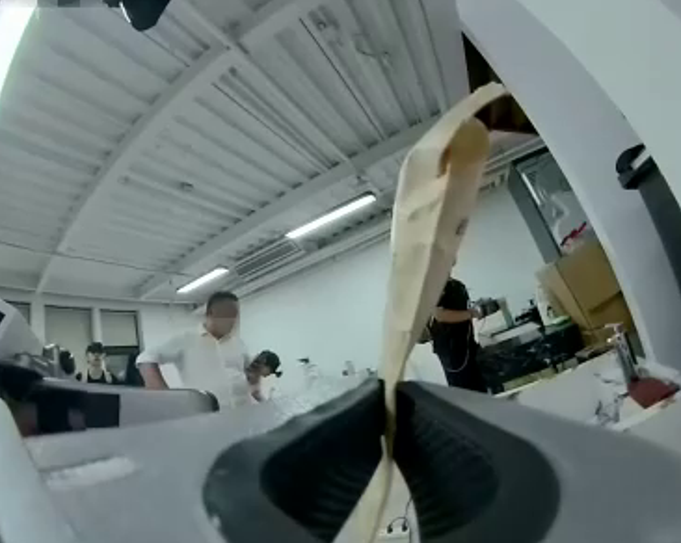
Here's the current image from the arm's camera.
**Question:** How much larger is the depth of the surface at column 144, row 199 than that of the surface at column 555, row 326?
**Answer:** 142 cm

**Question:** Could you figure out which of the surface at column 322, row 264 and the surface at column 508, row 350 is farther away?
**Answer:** the surface at column 322, row 264

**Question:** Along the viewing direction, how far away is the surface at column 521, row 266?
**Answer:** 322 cm

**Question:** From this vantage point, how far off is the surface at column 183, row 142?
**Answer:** 209 cm

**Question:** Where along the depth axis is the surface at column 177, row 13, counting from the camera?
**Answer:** 113 cm

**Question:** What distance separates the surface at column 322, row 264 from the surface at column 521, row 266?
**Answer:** 294 cm

